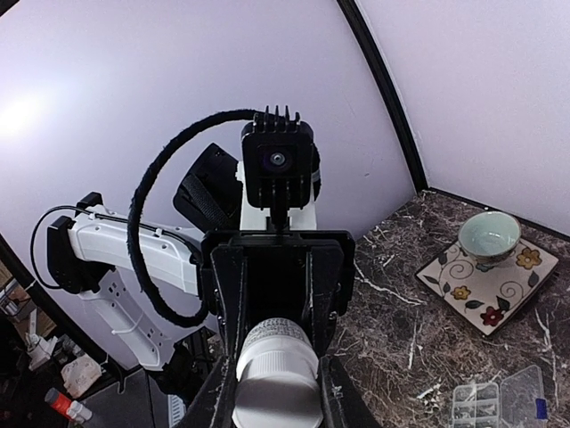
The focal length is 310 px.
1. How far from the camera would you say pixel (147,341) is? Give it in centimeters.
Estimated at 43.7 cm.
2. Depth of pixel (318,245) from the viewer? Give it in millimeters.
180 mm, roughly.
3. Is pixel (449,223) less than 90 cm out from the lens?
yes
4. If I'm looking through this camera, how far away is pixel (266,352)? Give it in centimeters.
8.7 cm, roughly.
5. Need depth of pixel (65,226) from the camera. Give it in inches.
The depth is 12.4 in.
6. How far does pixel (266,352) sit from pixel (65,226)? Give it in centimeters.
Roughly 34.5 cm in a straight line.
